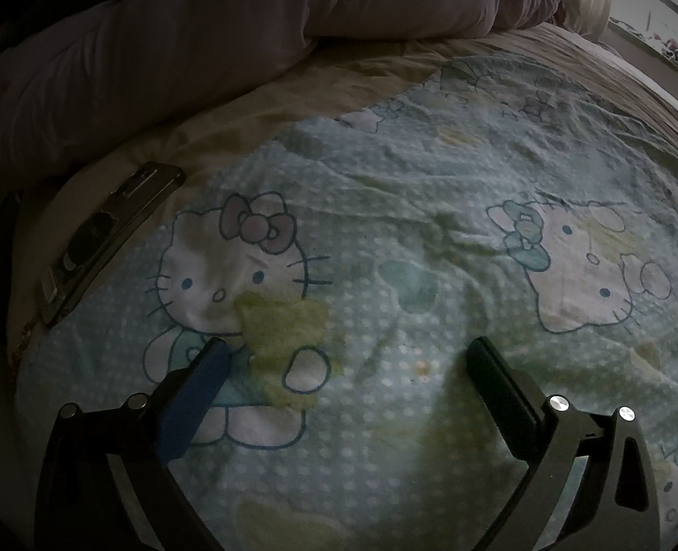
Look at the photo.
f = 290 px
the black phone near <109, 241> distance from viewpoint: 14 centimetres
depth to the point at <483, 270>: 11 centimetres
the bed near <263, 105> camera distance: 21 centimetres
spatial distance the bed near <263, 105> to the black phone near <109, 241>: 17 centimetres
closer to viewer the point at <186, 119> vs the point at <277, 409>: the point at <277, 409>
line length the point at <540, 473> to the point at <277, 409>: 8 centimetres
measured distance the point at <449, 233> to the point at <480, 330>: 5 centimetres
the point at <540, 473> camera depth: 4 centimetres
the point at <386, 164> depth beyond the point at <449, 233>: 3 centimetres
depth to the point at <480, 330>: 10 centimetres
